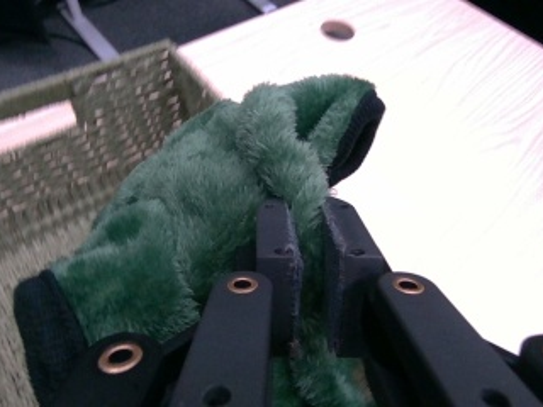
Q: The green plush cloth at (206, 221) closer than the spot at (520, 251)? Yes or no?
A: Yes.
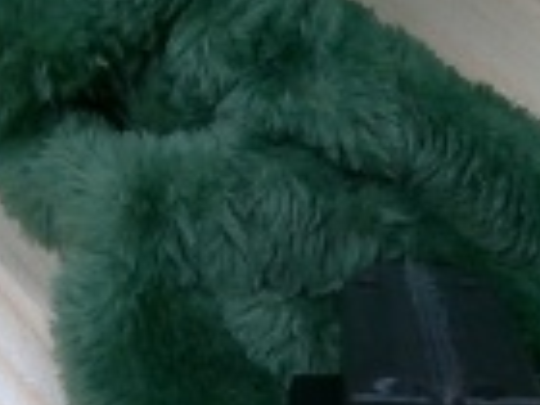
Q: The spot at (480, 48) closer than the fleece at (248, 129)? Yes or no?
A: No.
